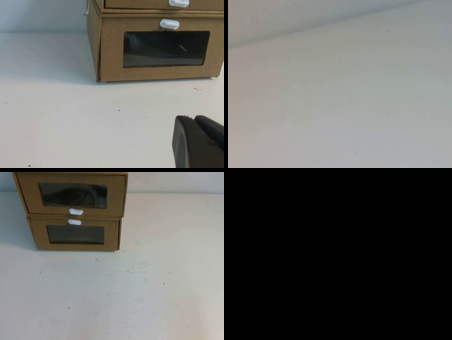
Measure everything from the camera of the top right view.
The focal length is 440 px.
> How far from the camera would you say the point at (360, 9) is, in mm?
772 millimetres, roughly.
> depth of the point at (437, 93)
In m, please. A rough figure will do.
Approximately 0.53 metres.
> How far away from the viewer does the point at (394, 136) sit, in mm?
About 470 millimetres from the camera.
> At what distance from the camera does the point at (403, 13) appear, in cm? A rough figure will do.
It's 78 centimetres away.
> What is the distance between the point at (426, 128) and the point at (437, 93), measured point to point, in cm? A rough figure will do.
~7 centimetres
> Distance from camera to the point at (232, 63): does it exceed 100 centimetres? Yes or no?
no
